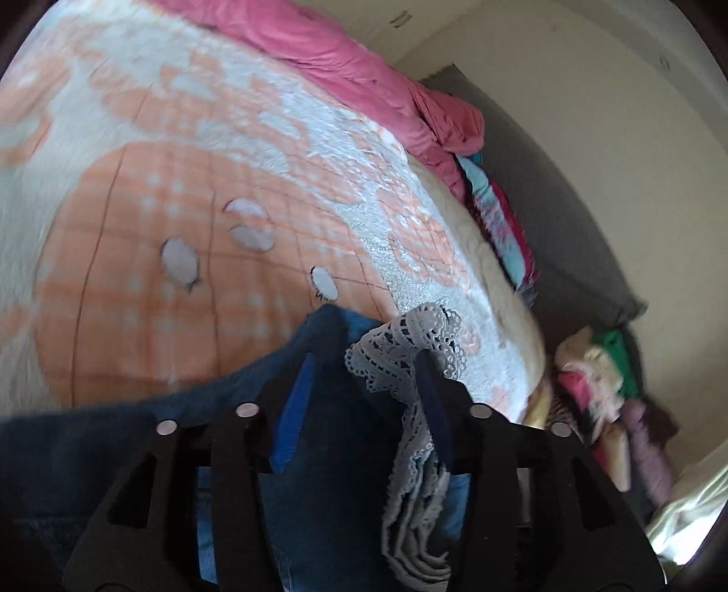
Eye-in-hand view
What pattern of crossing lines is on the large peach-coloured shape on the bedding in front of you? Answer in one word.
Plaid
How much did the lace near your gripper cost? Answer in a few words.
I can't tell from the photo.
What is the Euclidean distance between pixel (230, 71) and the point at (364, 77), in cm? Round it. Don't use digits.
forty-nine centimetres
Given 40 centimetres, is the point at (364, 77) nearer the camera than that?
nope
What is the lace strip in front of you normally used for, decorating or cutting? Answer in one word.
Decorating
Depth comparison between the point at (328, 478) and pixel (437, 95): which is farther?
pixel (437, 95)
Depth order question: does pixel (573, 334) come after pixel (293, 526) going away from the camera?
yep
